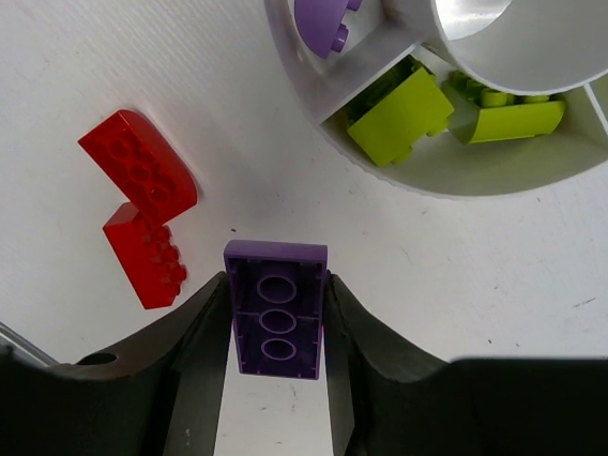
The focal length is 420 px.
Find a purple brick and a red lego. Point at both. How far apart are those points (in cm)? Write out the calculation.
Purple brick: pixel (276, 276), depth ≈ 13.1 cm
Red lego: pixel (126, 147), depth ≈ 22.6 cm
Gap in the image plane ≈ 10.5 cm
Depth gap = 22.6 − 13.1 = 9.5 cm
Straight-line distance = √(gap in the image plane² + depth gap²) = √(10.5² + 9.5²) = 14.2 cm
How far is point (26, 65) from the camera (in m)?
0.23
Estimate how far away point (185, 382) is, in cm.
8.0
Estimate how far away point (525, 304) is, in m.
0.30
